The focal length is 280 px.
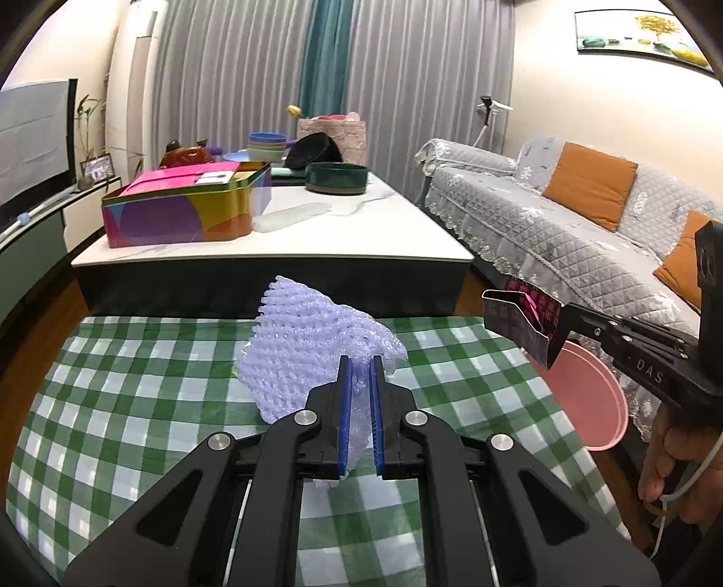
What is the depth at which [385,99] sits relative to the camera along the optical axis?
5.711 feet

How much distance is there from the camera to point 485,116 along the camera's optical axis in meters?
1.810

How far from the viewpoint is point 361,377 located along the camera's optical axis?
123mm

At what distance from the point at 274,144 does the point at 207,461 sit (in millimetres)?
832

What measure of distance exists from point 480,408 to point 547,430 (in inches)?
3.62

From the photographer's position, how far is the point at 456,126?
192.4 centimetres

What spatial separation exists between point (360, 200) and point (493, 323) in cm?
40.1

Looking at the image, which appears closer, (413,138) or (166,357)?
(166,357)

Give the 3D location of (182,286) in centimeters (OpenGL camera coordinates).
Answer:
(-22.8, 1.0, -30.0)

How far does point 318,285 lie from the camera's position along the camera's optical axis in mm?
333

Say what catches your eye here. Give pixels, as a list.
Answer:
- white foam net (298, 348)
- sofa (565, 217)

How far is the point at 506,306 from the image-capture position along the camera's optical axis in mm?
214

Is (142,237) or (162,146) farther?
(162,146)

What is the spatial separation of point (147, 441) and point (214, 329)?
0.173 m

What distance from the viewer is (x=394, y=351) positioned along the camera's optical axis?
13.2 centimetres

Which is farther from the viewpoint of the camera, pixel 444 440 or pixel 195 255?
pixel 195 255

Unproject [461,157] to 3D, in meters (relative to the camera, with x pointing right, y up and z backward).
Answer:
(0.638, 0.878, -1.551)

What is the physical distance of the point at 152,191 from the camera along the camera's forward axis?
261 mm
